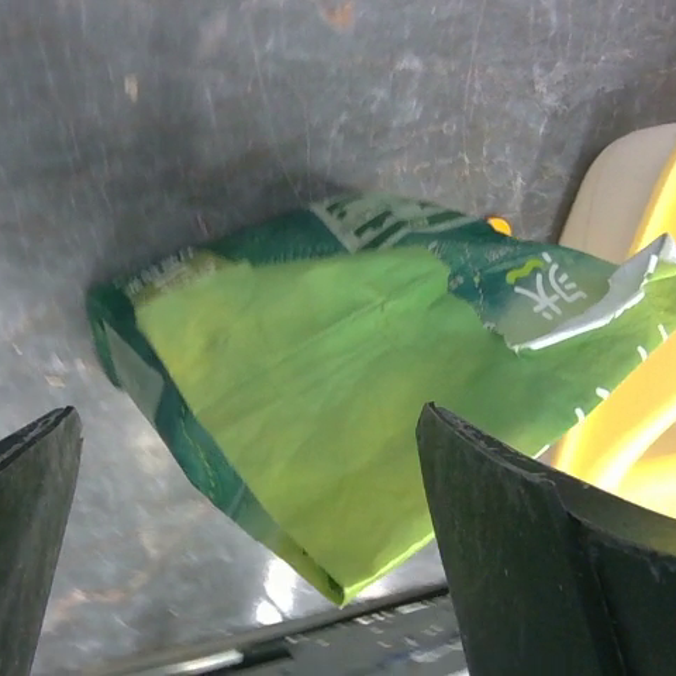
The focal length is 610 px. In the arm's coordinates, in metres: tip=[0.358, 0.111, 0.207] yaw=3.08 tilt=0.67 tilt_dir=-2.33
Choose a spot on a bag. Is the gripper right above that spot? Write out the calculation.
Bag: pixel (354, 395)
Spot straight below the gripper: (75, 245)
Error right in the picture ≈ 0.059 m
Error up in the picture ≈ -0.024 m
Picture right, in the arm's axes = (cos(yaw), sin(yaw)) = (cos(3.08), sin(3.08)) = (-0.998, 0.062)
Picture up, in the arm's axes = (-sin(yaw), cos(yaw)) = (-0.062, -0.998)
Move = error right · picture right + error up · picture up = 0.059 · (-0.998, 0.062) + (-0.024) · (-0.062, -0.998) = (-0.057, 0.028) m
Target = tip + move = (0.358, 0.111) + (-0.057, 0.028) = (0.301, 0.139) m
Length of the move = √((-0.057)² + 0.028²) = 0.064 m
Lined up (within 0.02 m)? 0.064 ≥ 0.02, so no
